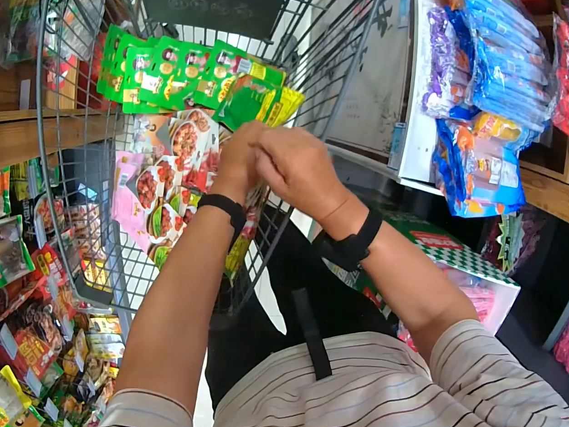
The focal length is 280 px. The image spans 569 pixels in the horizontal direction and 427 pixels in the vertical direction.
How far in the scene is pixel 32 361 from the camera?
17.53 inches

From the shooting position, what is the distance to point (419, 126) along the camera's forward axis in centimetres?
47.4

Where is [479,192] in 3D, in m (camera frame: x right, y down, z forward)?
(0.394, -0.035, 0.459)

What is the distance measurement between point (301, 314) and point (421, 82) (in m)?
0.46

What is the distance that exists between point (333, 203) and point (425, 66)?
342mm

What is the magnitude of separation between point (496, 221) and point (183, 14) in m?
1.05

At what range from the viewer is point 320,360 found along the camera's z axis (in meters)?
0.34

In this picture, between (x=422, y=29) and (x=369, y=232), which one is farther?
(x=422, y=29)

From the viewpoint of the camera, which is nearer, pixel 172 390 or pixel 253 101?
pixel 172 390

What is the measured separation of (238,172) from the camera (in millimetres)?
418

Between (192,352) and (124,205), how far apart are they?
45.8cm

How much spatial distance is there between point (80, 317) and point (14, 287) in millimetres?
651

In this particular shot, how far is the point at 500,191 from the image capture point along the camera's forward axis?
1.591 feet

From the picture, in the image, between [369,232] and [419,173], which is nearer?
[369,232]

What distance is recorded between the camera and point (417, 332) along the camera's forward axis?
0.31 metres

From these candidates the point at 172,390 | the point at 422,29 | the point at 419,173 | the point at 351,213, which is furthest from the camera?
the point at 419,173

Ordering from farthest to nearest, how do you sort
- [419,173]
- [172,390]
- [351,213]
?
[419,173] → [351,213] → [172,390]

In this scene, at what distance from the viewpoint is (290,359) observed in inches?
15.15

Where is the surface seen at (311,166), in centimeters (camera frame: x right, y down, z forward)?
(3.1, -5.2, 31.3)

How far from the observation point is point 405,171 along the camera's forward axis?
47.1 cm

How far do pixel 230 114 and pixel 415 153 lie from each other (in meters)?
0.39

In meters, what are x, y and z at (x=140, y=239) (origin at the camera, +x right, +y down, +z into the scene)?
(-0.341, 0.067, 0.608)

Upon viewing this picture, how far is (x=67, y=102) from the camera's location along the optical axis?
469 millimetres
